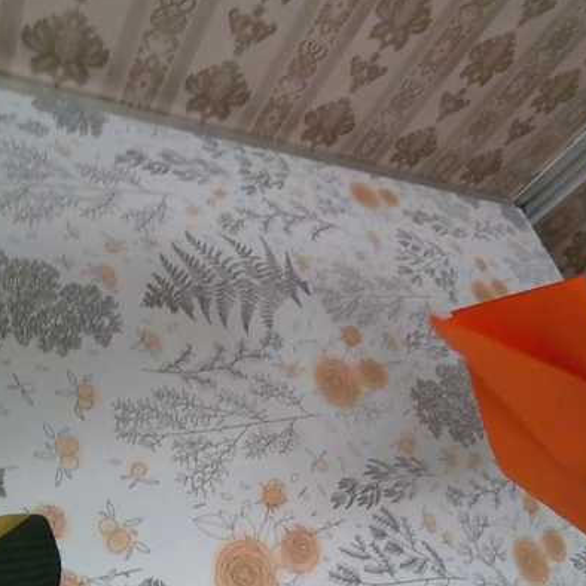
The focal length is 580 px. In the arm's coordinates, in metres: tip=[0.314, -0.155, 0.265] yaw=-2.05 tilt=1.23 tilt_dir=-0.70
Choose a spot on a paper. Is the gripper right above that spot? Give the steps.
Paper: pixel (548, 393)
Spot straight below the gripper: below the picture
Error right in the picture: about 0.167 m
Error up in the picture: about 0.125 m
Picture right, in the arm's axes = (cos(yaw), sin(yaw)) = (cos(-2.05), sin(-2.05)) = (-0.461, -0.887)
Picture up, in the arm's axes = (-sin(yaw), cos(yaw)) = (0.887, -0.461)
Move = error right * picture right + error up * picture up = 0.167 * (-0.461, -0.887) + 0.125 * (0.887, -0.461) = (0.034, -0.206) m
New position = tip + move = (0.314, -0.155) + (0.034, -0.206) = (0.348, -0.361) m
Distance to move = sqrt(0.034^2 + (-0.206)^2) = 0.209 m
Lined up (within 0.02 m)? 0.209 >= 0.02, so no
